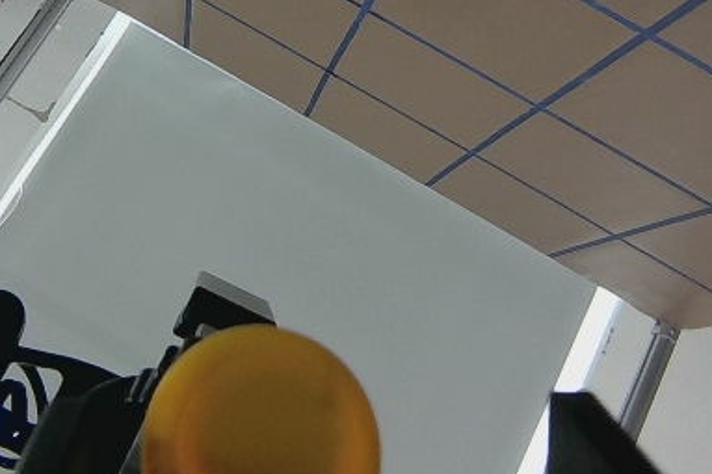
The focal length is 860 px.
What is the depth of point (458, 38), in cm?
99.5
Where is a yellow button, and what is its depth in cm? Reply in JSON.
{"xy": [259, 439], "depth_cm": 16.2}
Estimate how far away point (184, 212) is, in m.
2.510
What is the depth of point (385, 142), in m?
1.414
